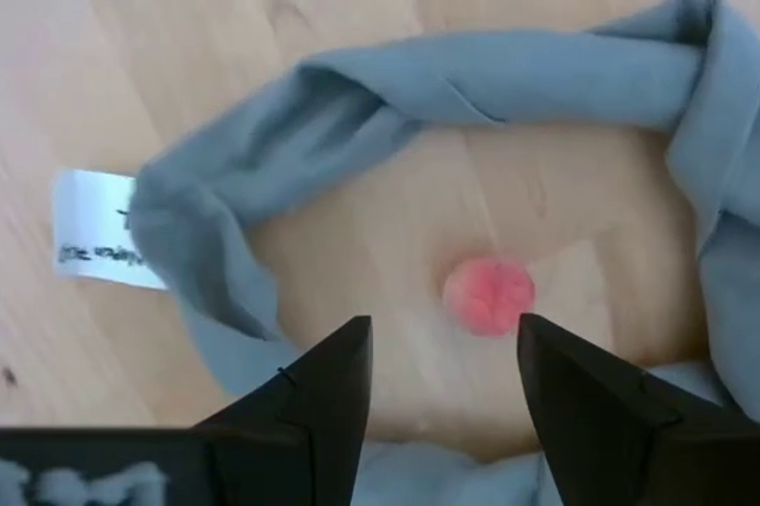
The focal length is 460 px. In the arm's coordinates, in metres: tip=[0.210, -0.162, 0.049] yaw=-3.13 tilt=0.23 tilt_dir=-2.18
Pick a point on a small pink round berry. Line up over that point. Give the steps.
Small pink round berry: pixel (489, 294)
Where the gripper would land: (405, 278)
Gap right in the image ≈ 0.028 m
Gap up in the image ≈ -0.004 m
Image right, in the arm's axes = (cos(yaw), sin(yaw)) = (cos(-3.13), sin(-3.13)) = (-1.000, -0.012)
Image up, in the arm's axes = (-sin(yaw), cos(yaw)) = (0.012, -1.000)
Move = gap right × image right + gap up × image up = 0.028 × (-1.000, -0.012) + (-0.004) × (0.012, -1.000) = (-0.028, 0.004) m
Goal = tip + move = (0.210, -0.162) + (-0.028, 0.004) = (0.182, -0.158) m
Distance to move = √((-0.028)² + 0.004²) = 0.028 m
Lined up before moving (within 0.02 m)? 0.028 ≥ 0.02, so no
